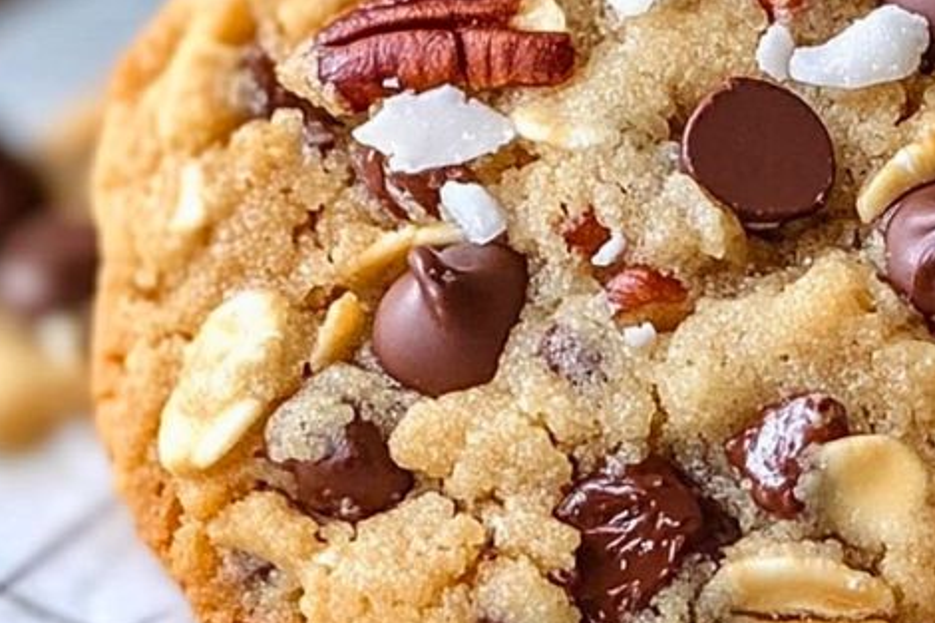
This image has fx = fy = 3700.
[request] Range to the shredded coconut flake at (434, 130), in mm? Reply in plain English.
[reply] The z-distance from the camera to the shredded coconut flake at (434, 130) is 247 mm.
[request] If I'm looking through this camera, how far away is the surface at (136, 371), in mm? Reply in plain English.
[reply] From the lens, the surface at (136, 371) is about 250 mm away.
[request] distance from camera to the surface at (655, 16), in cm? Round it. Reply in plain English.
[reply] In this image, the depth of the surface at (655, 16) is roughly 25 cm.
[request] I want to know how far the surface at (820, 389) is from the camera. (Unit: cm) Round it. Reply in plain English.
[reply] The surface at (820, 389) has a depth from the camera of 24 cm.
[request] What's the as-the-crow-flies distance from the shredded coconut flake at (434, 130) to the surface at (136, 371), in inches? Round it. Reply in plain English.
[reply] The distance separating the shredded coconut flake at (434, 130) and the surface at (136, 371) is roughly 1 in.
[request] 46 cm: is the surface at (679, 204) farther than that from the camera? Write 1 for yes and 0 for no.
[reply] 0
